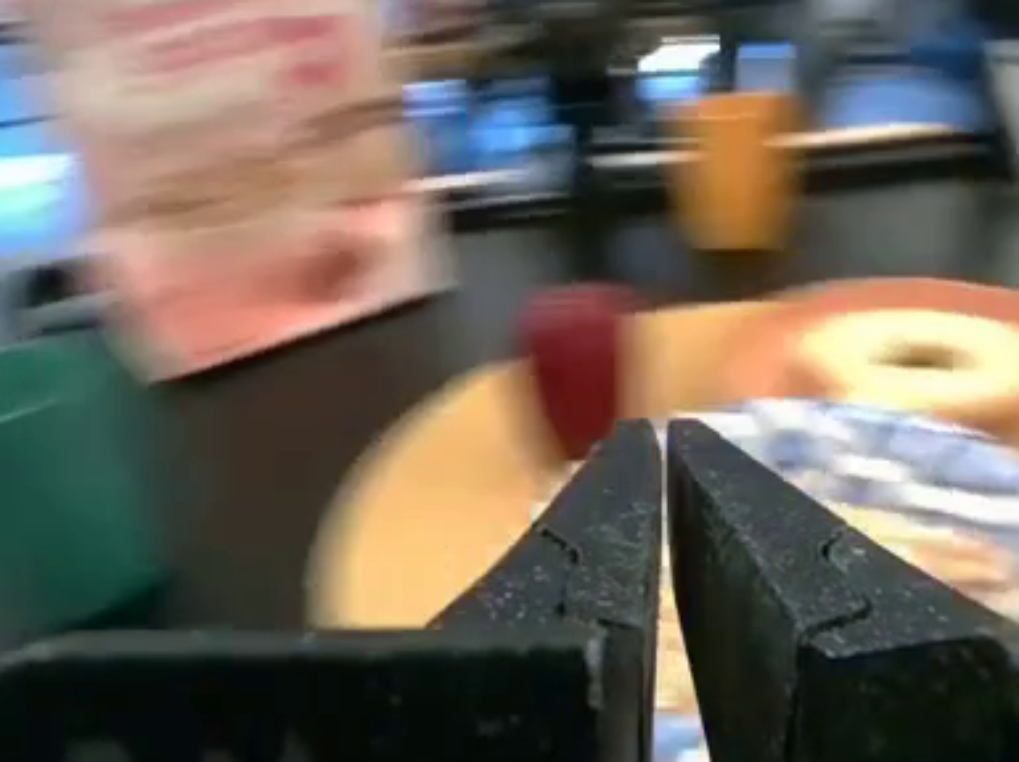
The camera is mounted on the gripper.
For the dark red apple near 575,313, is its width over 9 centimeters? Write 1 for yes and 0 for no.
0
How big is the dark red apple near 575,313 along its longest side? In centimeters, please. Use a full sentence.
The actual length of the dark red apple near 575,313 is close to 7.3 centimeters.
